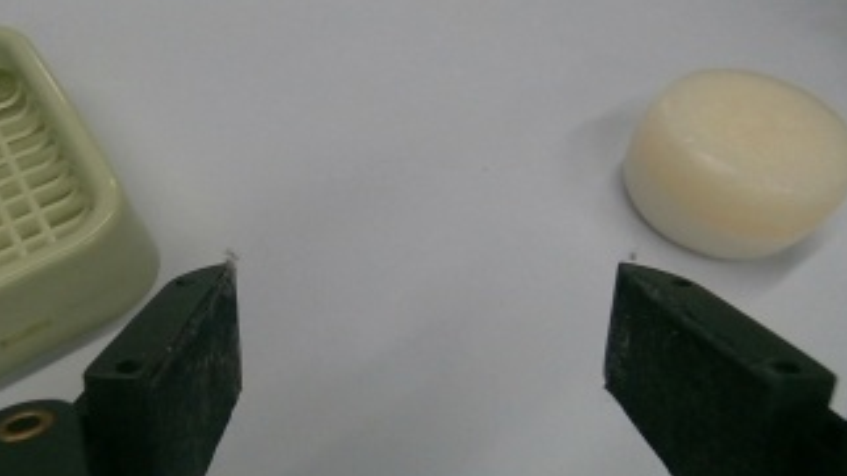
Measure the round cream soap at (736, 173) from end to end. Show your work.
Real size ≈ 6.6 cm
Edge pixels: (697, 251), (782, 82)
Apparent size = √((782 - 697)² + (251 - 82)²) = 189 px
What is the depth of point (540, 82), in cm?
24.8
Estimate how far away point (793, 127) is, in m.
0.18
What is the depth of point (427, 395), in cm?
16.5
